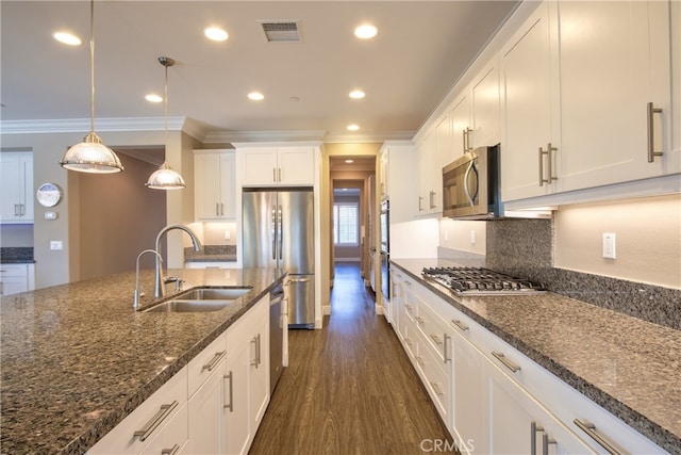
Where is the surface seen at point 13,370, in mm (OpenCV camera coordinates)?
(-875, 381, 865)

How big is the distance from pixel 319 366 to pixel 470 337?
6.24 ft

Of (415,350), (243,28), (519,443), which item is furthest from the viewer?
(415,350)

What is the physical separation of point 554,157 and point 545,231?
27.7 inches

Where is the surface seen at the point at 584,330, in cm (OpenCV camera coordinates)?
(89, 38, 118)

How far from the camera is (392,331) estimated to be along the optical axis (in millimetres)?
4023

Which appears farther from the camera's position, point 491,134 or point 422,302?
point 422,302

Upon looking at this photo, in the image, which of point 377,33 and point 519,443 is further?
point 377,33

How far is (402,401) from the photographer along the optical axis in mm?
2414

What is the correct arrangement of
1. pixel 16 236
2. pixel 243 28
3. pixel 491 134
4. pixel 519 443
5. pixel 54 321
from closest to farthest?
pixel 519 443, pixel 54 321, pixel 491 134, pixel 243 28, pixel 16 236

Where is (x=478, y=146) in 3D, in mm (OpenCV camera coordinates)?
(880, -516, 2064)

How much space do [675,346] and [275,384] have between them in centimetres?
232

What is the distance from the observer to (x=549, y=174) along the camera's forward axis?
4.42ft

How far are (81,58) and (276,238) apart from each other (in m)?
2.48

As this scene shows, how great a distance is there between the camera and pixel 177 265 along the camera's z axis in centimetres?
414

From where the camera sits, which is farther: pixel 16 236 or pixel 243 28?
pixel 16 236

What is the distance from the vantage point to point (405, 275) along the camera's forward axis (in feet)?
9.89

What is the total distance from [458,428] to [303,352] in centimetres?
199

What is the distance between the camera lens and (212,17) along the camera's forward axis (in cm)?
211

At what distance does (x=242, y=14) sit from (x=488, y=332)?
2.32m

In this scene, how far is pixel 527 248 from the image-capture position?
2049 millimetres

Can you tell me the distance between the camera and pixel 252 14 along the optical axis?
6.85 ft

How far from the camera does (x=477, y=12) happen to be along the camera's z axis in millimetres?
2068
